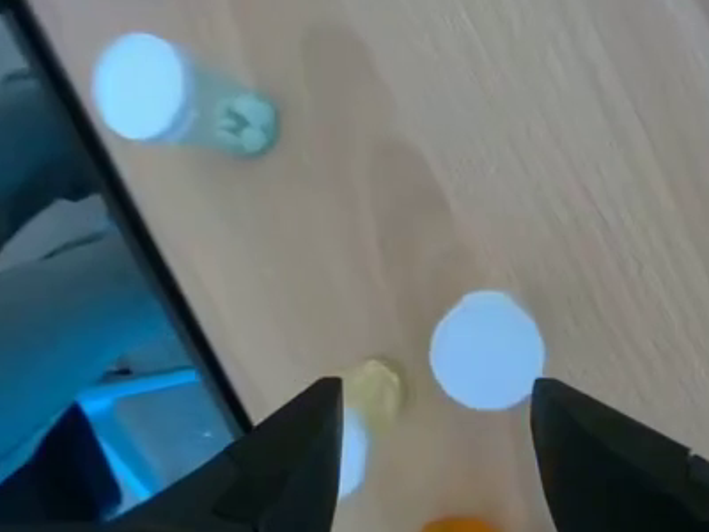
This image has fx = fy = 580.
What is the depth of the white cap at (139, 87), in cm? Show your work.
True size ≈ 2.6 cm
Endpoints: (120, 133), (160, 39)
Size in the image = √((160 - 120)² + (133 - 39)²) = 102 px
Depth = focal length · true size / size in the image = 580 · 2.6 / 102 = 14.8 cm
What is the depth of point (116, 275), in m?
0.575
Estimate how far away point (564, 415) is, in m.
0.096
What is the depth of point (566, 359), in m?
0.191
